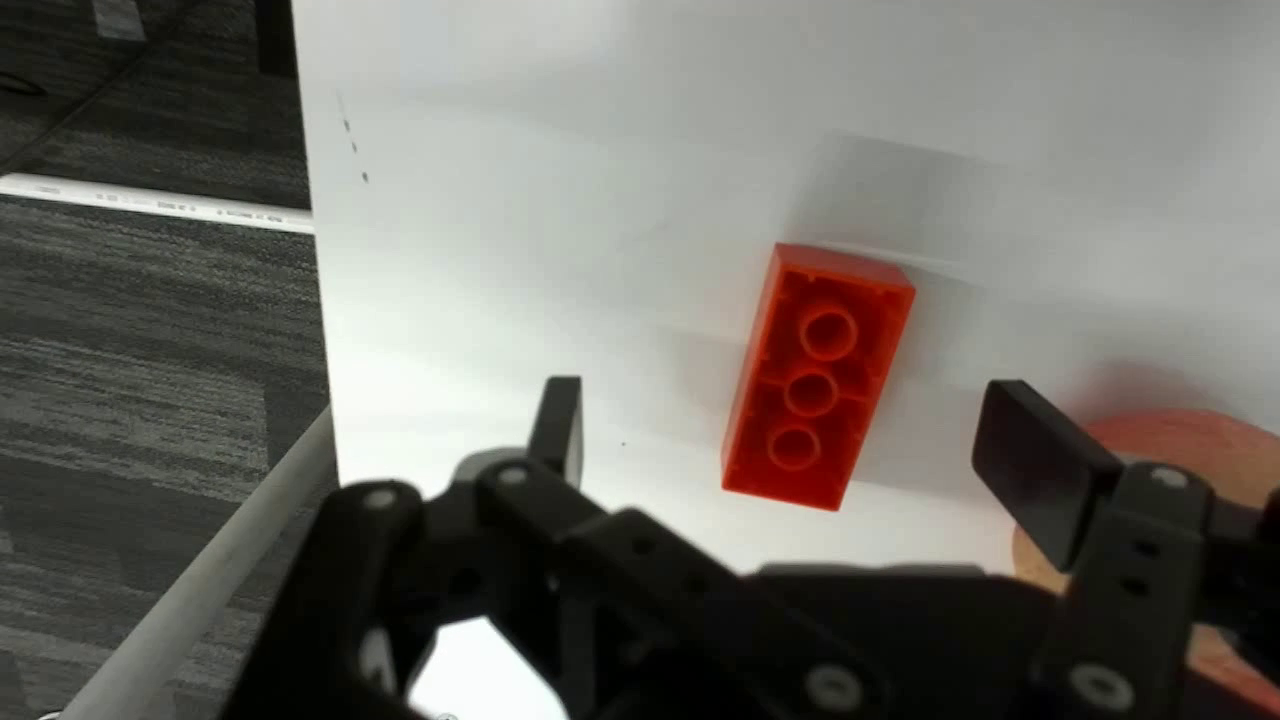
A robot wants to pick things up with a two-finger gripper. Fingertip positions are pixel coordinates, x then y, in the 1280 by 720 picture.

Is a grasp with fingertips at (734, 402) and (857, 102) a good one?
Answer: No

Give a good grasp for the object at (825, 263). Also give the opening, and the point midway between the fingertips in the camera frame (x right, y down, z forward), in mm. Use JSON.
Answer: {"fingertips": [[702, 343], [903, 382]], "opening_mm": 55, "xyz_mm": [43, 0, 198]}

